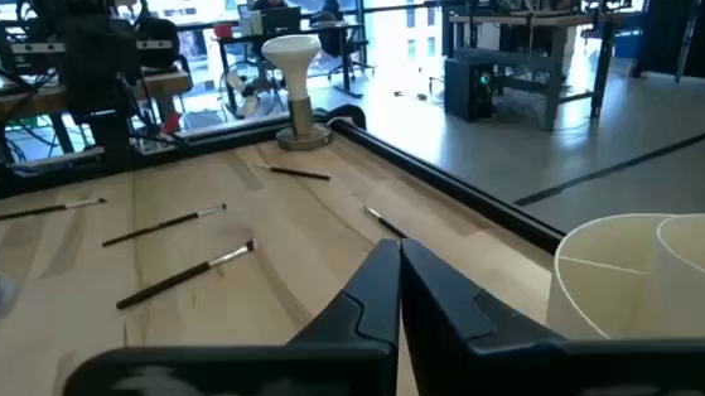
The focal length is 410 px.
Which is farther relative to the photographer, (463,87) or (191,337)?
(463,87)

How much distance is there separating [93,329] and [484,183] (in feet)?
7.699

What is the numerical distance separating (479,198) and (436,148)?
2.654 meters

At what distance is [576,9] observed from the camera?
3.034 meters

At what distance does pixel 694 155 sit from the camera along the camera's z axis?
251.1 centimetres

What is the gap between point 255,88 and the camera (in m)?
3.868

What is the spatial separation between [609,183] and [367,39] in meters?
3.721

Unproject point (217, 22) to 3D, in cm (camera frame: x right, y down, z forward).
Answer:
(-127.8, -167.3, 388.7)

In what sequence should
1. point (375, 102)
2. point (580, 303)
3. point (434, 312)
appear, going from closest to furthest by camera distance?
point (434, 312), point (580, 303), point (375, 102)

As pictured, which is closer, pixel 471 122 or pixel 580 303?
pixel 580 303

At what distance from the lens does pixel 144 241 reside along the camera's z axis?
1.520 ft

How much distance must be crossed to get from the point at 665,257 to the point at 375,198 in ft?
1.143

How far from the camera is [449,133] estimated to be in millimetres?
3339

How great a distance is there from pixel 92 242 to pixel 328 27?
180.20 inches

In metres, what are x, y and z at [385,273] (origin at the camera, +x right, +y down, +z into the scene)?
(0.007, 0.015, 0.083)

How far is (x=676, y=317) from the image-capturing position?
0.598ft

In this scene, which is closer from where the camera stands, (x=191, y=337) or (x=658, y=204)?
(x=191, y=337)

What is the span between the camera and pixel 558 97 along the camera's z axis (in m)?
3.135

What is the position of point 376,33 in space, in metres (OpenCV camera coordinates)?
(0.312, -2.115, 5.206)

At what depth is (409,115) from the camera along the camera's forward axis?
153.23 inches

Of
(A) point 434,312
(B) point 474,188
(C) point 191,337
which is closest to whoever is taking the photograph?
(A) point 434,312

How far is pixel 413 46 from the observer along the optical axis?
5257mm

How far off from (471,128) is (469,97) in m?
0.293
